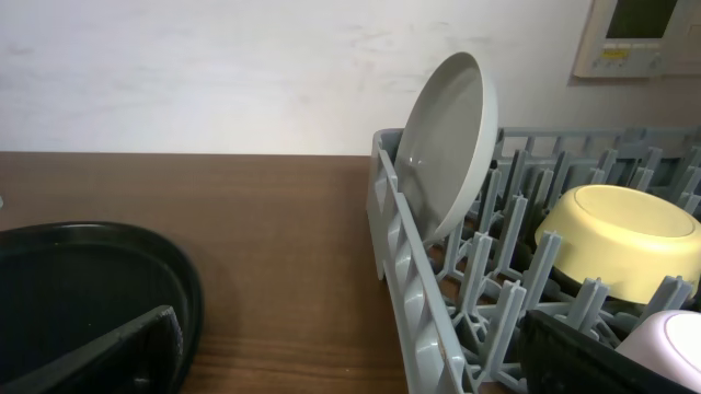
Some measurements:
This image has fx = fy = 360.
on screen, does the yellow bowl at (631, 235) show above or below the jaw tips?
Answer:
Above
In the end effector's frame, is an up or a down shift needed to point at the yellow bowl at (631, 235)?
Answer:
Down
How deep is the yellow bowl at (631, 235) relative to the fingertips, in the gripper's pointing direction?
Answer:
15.0 cm
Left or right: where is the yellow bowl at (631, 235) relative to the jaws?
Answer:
Right
